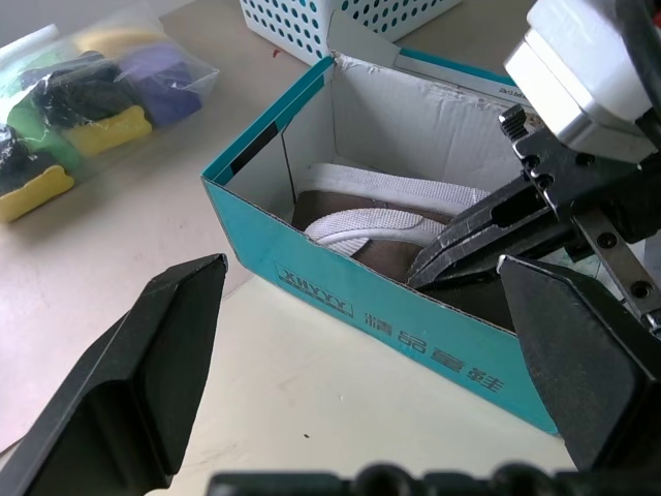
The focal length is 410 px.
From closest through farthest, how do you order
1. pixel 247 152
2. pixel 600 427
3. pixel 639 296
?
pixel 600 427 → pixel 639 296 → pixel 247 152

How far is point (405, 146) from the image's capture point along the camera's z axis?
0.288m

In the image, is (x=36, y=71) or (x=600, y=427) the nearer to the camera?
(x=600, y=427)

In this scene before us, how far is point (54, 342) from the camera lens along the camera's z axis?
262 millimetres

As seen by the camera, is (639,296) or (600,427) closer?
(600,427)

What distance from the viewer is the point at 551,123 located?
11.0cm

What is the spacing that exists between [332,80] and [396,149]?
0.066 m

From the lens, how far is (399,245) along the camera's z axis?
22.8 cm

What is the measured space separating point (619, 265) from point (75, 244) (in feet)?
1.126

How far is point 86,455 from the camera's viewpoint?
0.190 feet

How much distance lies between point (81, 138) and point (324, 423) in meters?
0.308

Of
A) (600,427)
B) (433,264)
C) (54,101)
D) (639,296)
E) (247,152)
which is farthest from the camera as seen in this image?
(54,101)

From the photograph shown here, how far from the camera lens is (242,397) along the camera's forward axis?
0.239m

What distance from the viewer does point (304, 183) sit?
0.945 ft

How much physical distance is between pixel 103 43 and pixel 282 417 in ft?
1.217

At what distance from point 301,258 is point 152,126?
25.6cm

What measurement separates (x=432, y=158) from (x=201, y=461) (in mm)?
235

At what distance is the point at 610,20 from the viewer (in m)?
0.093

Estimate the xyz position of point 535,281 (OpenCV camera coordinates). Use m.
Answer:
(0.045, 0.007, 0.089)

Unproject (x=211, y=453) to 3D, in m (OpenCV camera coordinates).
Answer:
(-0.065, 0.111, 0.222)

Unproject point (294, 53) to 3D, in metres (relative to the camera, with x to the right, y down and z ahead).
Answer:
(-0.038, -0.212, 0.436)

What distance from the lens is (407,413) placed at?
227mm

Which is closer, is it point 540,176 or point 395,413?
point 540,176
